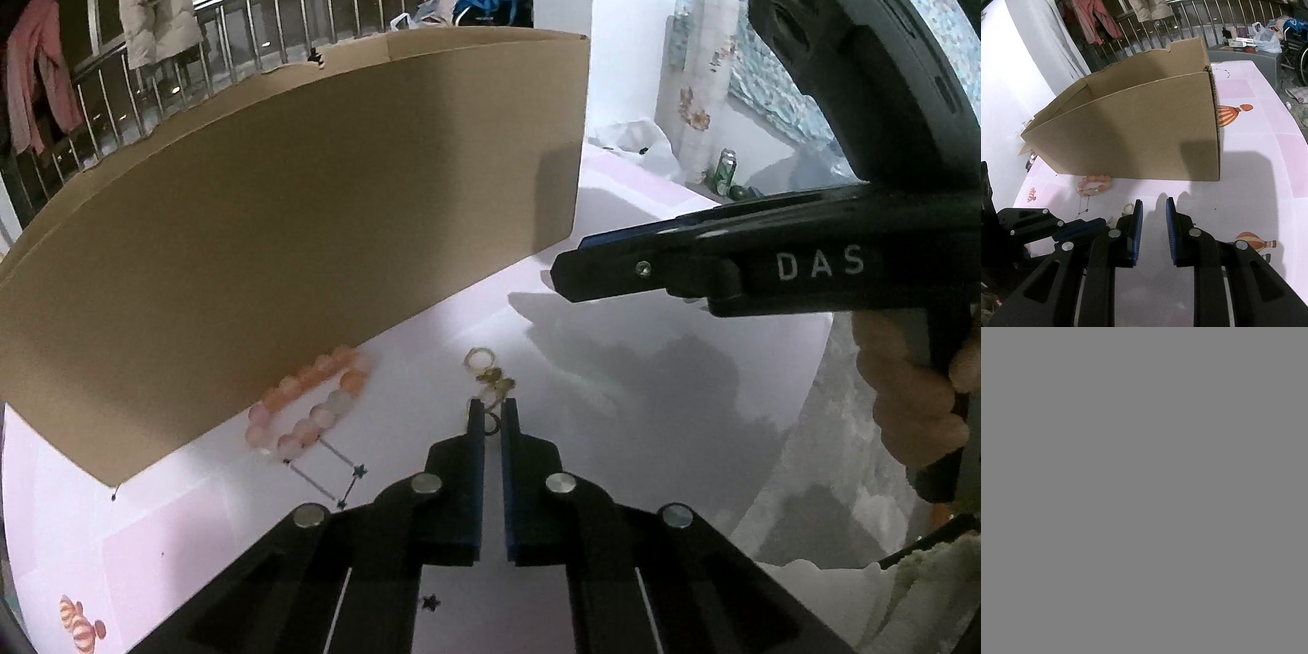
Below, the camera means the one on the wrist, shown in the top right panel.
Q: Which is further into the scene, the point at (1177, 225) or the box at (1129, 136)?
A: box at (1129, 136)
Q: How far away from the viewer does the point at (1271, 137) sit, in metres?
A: 0.149
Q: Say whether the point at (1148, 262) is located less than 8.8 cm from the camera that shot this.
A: no
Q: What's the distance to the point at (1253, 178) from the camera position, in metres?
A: 0.132
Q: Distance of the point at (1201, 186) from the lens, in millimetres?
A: 154
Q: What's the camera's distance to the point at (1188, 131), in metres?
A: 0.107
